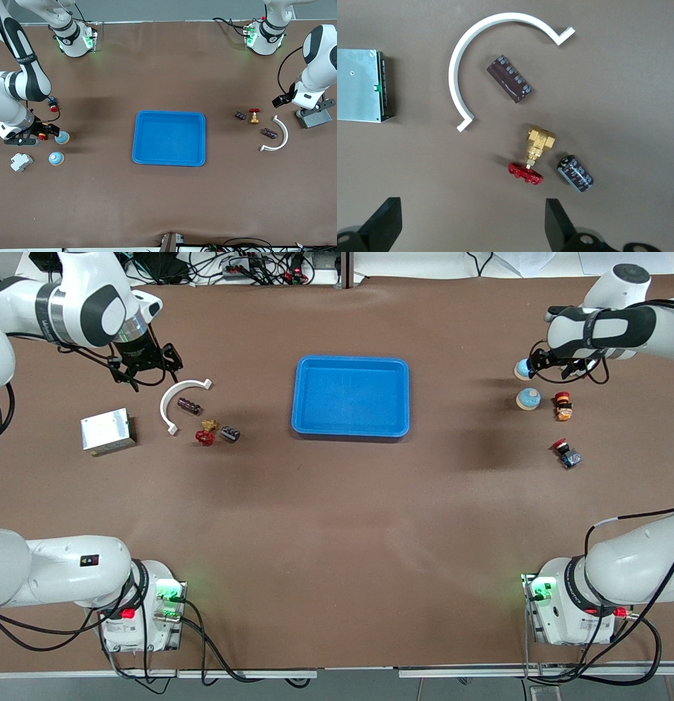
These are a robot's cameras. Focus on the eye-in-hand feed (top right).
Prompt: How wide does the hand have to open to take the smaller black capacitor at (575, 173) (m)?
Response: About 0.031 metres.

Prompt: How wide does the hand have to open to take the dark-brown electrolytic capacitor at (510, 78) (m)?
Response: About 0.028 metres.

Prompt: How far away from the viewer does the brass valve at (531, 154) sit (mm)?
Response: About 335 millimetres.

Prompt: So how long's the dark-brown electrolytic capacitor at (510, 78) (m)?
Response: About 0.061 metres.

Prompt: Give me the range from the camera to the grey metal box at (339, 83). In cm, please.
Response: About 33.1 centimetres.

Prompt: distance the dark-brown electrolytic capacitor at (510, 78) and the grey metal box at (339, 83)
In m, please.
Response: About 0.232 metres.

